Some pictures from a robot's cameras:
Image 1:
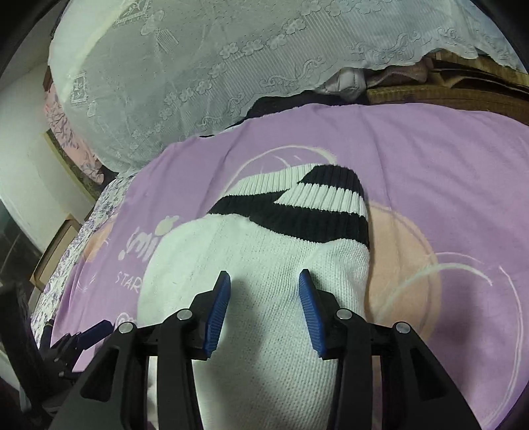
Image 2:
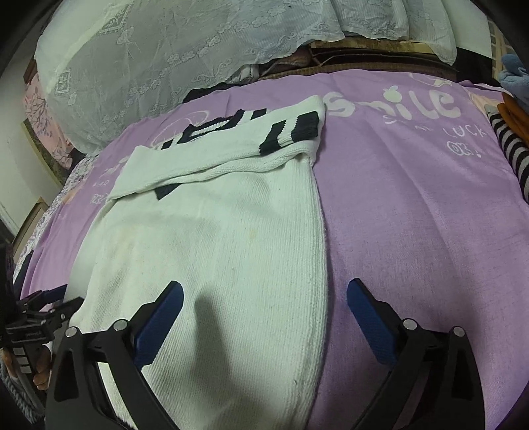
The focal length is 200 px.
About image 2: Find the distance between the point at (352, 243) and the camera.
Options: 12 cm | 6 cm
12 cm
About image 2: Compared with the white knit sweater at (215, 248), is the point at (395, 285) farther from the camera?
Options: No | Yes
No
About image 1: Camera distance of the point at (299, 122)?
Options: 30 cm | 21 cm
30 cm
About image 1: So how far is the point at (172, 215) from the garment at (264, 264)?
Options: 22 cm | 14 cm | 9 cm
22 cm
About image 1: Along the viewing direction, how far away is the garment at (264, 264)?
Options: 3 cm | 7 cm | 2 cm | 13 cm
13 cm
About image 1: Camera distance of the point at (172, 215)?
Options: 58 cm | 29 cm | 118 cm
29 cm
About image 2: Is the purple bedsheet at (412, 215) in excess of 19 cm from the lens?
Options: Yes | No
No
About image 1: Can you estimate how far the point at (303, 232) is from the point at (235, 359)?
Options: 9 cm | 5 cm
9 cm
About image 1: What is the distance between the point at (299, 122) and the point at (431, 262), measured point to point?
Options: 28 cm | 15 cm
28 cm
